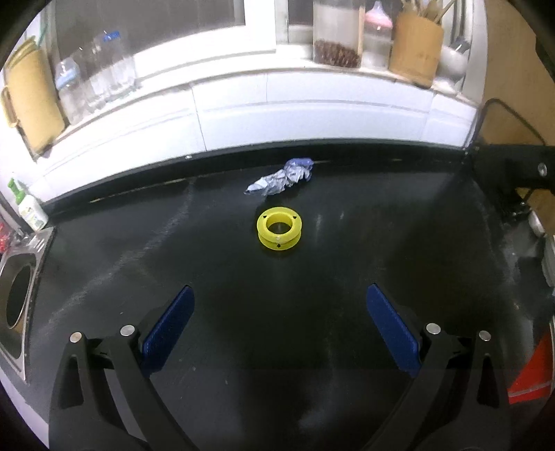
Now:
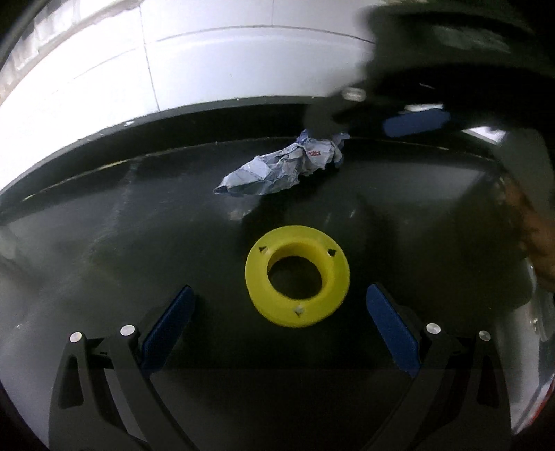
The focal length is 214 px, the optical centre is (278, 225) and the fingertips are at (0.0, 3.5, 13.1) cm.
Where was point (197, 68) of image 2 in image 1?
[228, 128]
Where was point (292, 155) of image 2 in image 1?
[279, 176]
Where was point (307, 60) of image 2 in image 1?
[289, 120]
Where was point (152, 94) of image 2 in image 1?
[202, 141]
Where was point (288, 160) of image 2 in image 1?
[276, 178]
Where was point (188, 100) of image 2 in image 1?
[223, 145]
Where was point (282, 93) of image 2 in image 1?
[277, 140]
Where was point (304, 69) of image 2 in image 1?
[288, 125]
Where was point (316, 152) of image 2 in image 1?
[293, 173]
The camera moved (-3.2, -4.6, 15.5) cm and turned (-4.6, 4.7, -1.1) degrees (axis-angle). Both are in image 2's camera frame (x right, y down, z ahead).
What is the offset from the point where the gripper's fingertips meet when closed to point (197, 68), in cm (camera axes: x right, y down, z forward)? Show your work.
Match in image 1: (228, 128)
Lens distortion: too large to triangulate
Estimated depth ≈ 14.2 cm
Right of the camera ≈ -7.2 cm
Down from the camera ≈ -14.0 cm
Offset = (right, down, depth) - fingertips = (-7.2, -14.0, 14.2) - (0.0, 3.5, 13.1) = (-7.2, -17.5, 1.1) cm
Is that point where the fingertips would close? no
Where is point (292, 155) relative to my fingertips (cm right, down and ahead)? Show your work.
Match in image 1: (279, 176)
Lens distortion: small
Without the rotation = (279, 176) rotated by (4.6, -4.7, 1.1) degrees = (262, 157)
Parallax in x = 262 - 292 = -30 px
Pixels from centre = 262 - 278 = -16 px
Depth = (focal length × move right - pixels from centre × move ahead) / parallax = (214 × (-3.2) - (-16) × 15.5) / (-30) = (-684.8 - (-248)) / (-30) = -436.8 / (-30) = 14.6 cm
Right of the camera = (x - centre x) × depth / focal length = (292 - 278) × 14.6 / 214 = 1.0 cm
Down from the camera = (y - centre y) × depth / focal length = (155 - 225) × 14.6 / 214 = -4.8 cm
Offset = (right, down, depth) - fingertips = (1.0, -4.8, 14.6) - (0.0, 3.5, 13.1) = (1.0, -8.3, 1.5) cm
Is that point where the fingertips would close? no
